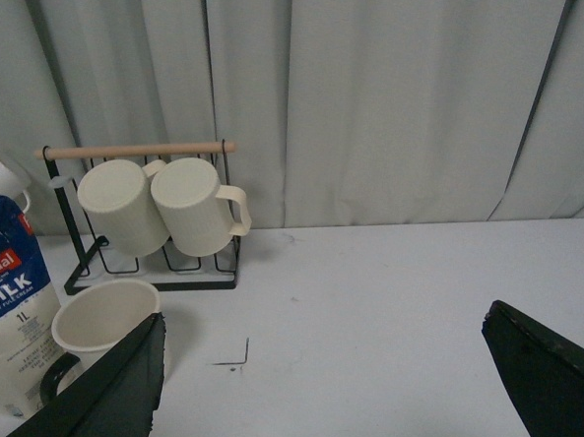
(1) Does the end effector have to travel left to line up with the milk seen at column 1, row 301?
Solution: yes
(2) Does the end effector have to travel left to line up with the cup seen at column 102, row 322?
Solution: yes
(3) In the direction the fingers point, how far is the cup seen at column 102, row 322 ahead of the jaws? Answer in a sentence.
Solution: The fingertips would come level with the cup seen at column 102, row 322 after a forward move of 218 millimetres.
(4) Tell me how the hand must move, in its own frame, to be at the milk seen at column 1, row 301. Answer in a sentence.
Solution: It's 218 millimetres left, 127 millimetres down and 150 millimetres forward in the gripper's frame.
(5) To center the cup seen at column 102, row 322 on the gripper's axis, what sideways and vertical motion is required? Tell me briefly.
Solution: Shift 186 millimetres left and 212 millimetres down.
